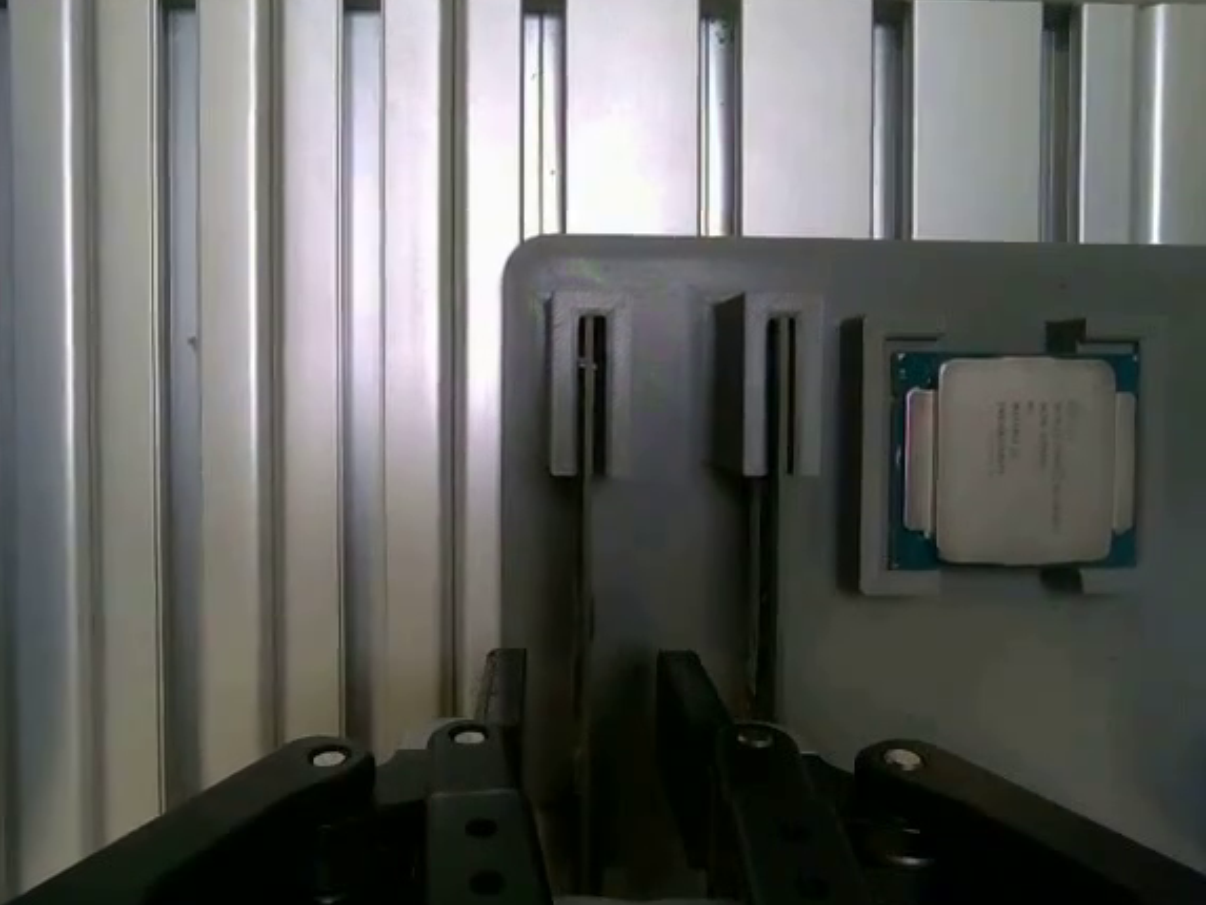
From the image, the width of the processor chip @ (1017, 445) is estimated at 5.1 centimetres.
